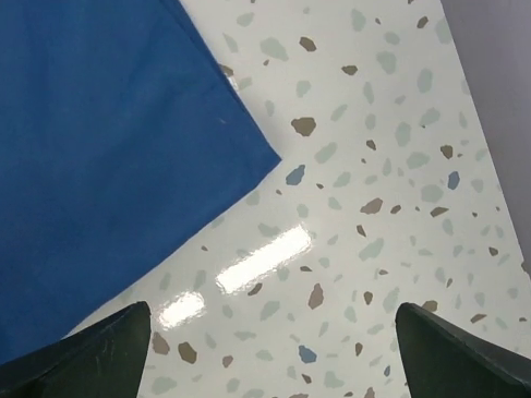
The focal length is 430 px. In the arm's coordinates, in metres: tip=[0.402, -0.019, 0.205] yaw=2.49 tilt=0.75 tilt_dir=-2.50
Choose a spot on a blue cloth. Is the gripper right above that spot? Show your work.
Blue cloth: pixel (87, 135)
Spot straight below the gripper: (214, 246)
Gap right in the image ≈ -0.085 m
Gap up in the image ≈ 0.081 m
Image right, in the arm's axes = (cos(yaw), sin(yaw)) = (cos(2.49), sin(2.49)) = (-0.795, 0.606)
Image up, in the arm's axes = (-sin(yaw), cos(yaw)) = (-0.606, -0.795)
Move = gap right × image right + gap up × image up = -0.085 × (-0.795, 0.606) + 0.081 × (-0.606, -0.795) = (0.018, -0.116) m
Target = tip + move = (0.402, -0.019) + (0.018, -0.116) = (0.420, -0.135) m
Distance to move = √(0.018² + (-0.116)²) = 0.117 m
Lined up (within 0.02 m)? 0.117 ≥ 0.02, so no
